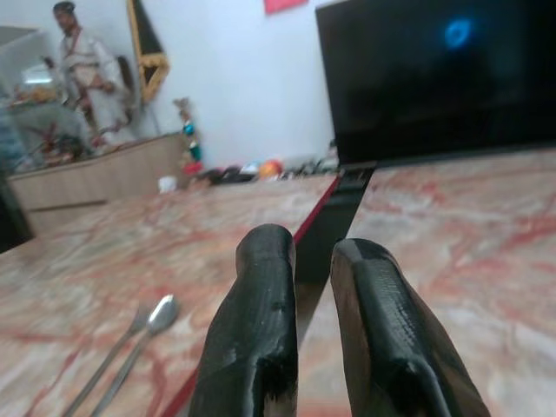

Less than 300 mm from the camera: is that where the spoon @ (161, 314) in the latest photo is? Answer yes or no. No.
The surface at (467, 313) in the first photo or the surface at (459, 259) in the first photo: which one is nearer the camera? The closer one is the surface at (467, 313) in the first photo.
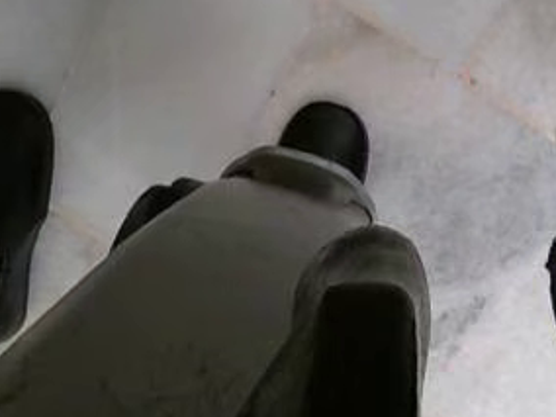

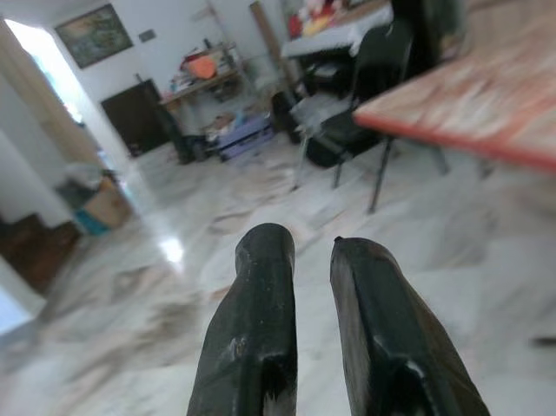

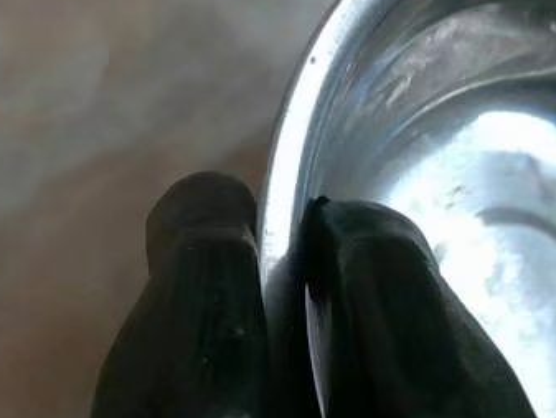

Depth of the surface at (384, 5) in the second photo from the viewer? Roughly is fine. The depth is 599 mm.
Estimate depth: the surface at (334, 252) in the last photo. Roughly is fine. The camera is 78 mm from the surface at (334, 252) in the last photo.
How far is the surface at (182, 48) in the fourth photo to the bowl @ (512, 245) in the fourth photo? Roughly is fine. Just about 84 mm.
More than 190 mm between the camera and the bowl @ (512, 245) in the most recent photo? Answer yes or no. No.
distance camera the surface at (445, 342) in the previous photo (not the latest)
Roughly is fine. Roughly 65 mm from the viewpoint.
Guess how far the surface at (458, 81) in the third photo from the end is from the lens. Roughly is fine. Roughly 602 mm from the viewpoint.
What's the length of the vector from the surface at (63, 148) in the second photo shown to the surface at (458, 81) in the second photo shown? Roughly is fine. Best guess: 315 mm.
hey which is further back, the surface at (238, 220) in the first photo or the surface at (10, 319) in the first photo The farther one is the surface at (238, 220) in the first photo.
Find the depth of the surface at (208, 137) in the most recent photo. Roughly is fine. Estimated at 144 mm.
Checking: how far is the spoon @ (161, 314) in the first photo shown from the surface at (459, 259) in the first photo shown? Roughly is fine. Roughly 397 mm in a straight line.
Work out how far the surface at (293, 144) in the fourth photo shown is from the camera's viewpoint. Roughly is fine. Looks like 88 mm.
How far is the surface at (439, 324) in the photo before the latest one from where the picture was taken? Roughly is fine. It's roughly 68 mm from the lens.
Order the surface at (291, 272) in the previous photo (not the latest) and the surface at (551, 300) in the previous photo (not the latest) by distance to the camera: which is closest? the surface at (291, 272) in the previous photo (not the latest)
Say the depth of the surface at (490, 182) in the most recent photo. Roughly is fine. Estimated at 147 mm.
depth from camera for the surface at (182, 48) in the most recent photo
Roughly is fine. Roughly 147 mm.
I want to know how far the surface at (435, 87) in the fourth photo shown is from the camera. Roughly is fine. 143 mm from the camera.
